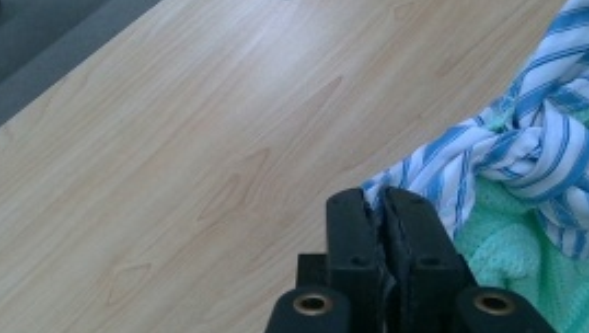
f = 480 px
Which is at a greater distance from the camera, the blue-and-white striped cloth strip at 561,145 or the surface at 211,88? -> From the camera's viewpoint, the farther of the blue-and-white striped cloth strip at 561,145 and the surface at 211,88 is the surface at 211,88.
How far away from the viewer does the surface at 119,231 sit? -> The surface at 119,231 has a depth from the camera of 292 millimetres.
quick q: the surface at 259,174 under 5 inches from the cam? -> no
